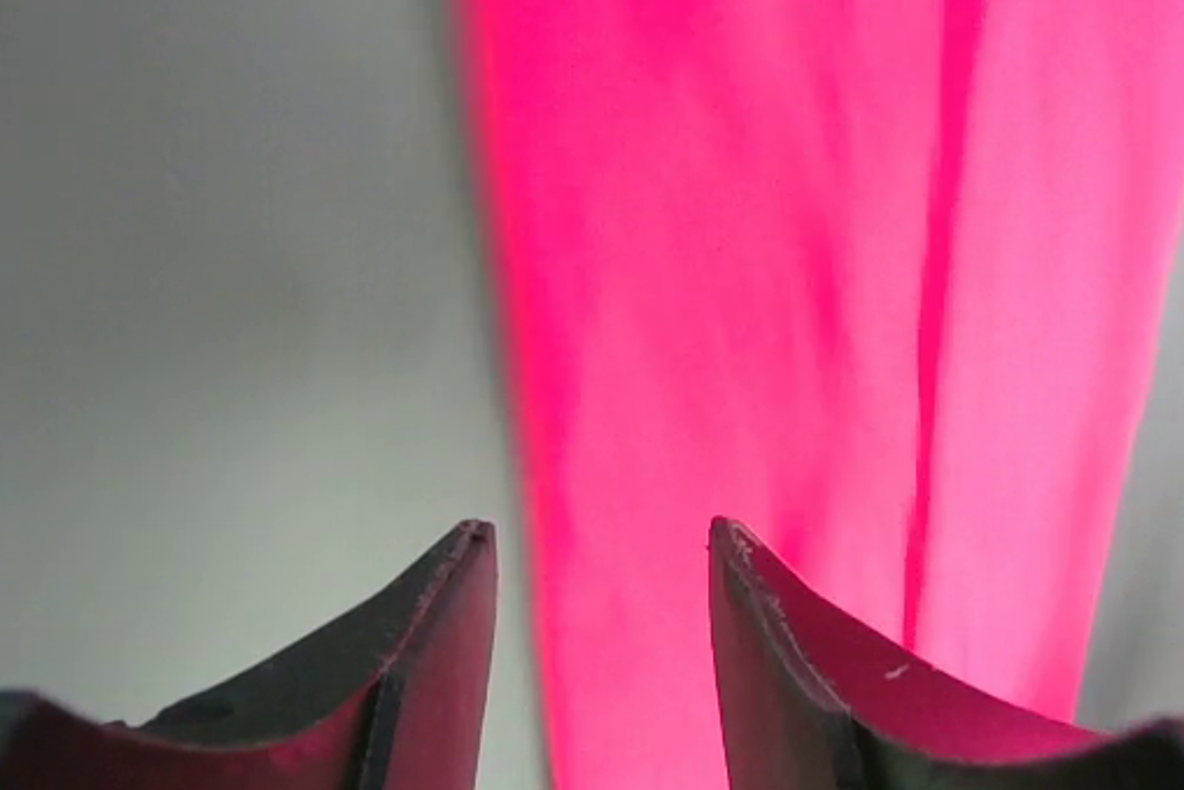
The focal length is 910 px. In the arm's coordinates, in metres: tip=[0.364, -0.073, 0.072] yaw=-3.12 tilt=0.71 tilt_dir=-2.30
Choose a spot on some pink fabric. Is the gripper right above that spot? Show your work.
Pink fabric: pixel (842, 131)
Going straight down, the gripper lands at: (467, 430)
Error right in the image ≈ 0.092 m
Error up in the image ≈ 0.058 m
Image right, in the arm's axes = (cos(yaw), sin(yaw)) = (cos(-3.12), sin(-3.12)) = (-1.000, -0.022)
Image up, in the arm's axes = (-sin(yaw), cos(yaw)) = (0.022, -1.000)
Move = error right × image right + error up × image up = 0.092 × (-1.000, -0.022) + 0.058 × (0.022, -1.000) = (-0.091, -0.060) m
Target = tip + move = (0.364, -0.073) + (-0.091, -0.060) = (0.273, -0.133) m
Distance to move = √((-0.091)² + (-0.060)²) = 0.109 m
Lined up (within 0.02 m)? 0.109 ≥ 0.02, so no
